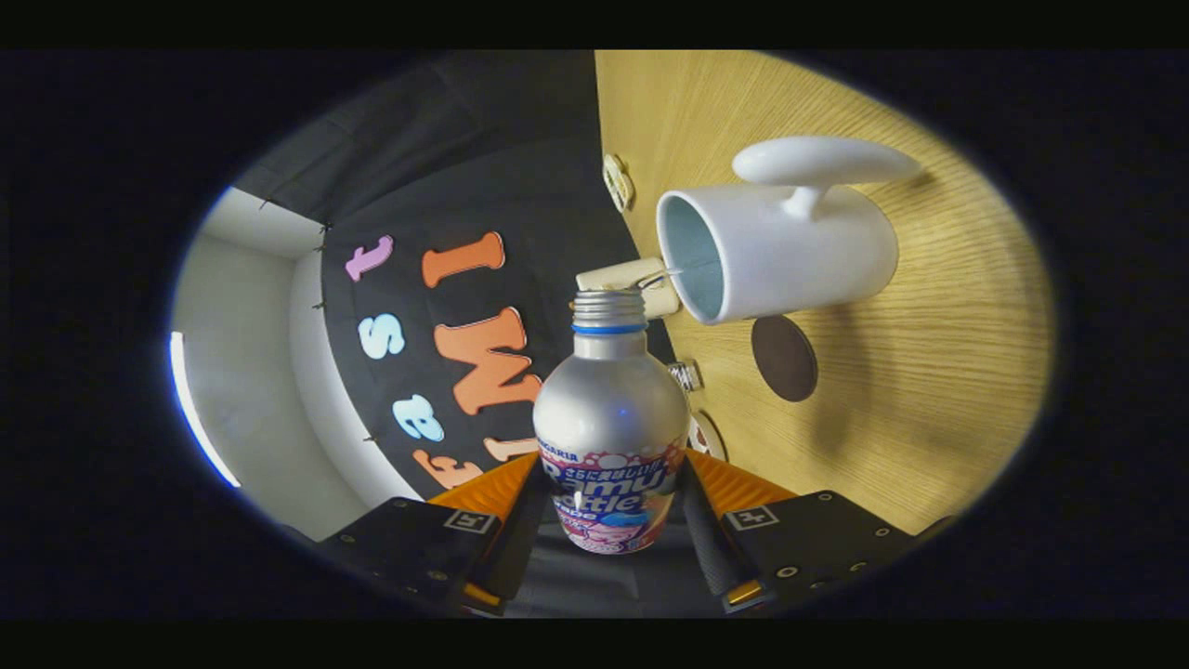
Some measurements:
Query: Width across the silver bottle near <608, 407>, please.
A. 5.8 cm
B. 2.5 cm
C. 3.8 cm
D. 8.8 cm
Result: A
